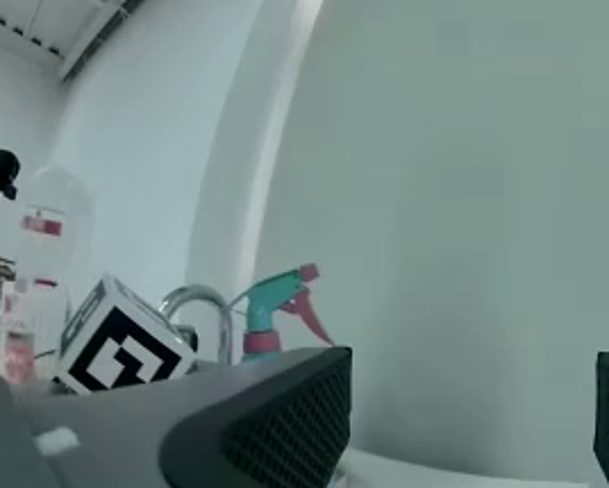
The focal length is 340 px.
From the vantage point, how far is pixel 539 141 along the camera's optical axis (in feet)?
1.485

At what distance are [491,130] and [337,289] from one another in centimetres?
42.9

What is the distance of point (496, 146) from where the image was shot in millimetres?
508

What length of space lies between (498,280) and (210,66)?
0.946 metres

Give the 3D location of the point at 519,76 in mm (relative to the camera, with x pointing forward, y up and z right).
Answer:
(492, 312, 368)

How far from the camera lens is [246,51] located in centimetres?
87.0

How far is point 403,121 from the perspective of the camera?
66.1 cm

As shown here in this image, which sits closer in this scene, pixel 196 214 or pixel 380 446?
pixel 380 446

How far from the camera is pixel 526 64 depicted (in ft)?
1.590

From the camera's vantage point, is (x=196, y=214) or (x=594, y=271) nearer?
(x=594, y=271)

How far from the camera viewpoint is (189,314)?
81.1 centimetres

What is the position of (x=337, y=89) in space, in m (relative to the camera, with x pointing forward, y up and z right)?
(0.822, 0.378, 0.060)

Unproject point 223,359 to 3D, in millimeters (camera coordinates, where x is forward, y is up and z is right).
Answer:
(564, -174, -128)

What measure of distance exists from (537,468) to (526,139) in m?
0.542

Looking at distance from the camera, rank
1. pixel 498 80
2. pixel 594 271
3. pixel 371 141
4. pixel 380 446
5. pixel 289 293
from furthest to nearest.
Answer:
pixel 371 141 > pixel 380 446 > pixel 498 80 > pixel 594 271 > pixel 289 293

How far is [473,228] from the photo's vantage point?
0.519m

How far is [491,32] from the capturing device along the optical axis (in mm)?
545

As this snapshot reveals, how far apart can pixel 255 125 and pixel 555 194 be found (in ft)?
2.438

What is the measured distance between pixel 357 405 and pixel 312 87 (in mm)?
758

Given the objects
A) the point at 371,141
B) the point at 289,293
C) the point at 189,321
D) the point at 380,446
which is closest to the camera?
the point at 289,293

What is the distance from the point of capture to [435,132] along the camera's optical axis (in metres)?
0.602

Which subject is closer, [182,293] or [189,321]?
[182,293]

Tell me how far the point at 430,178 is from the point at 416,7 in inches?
18.58
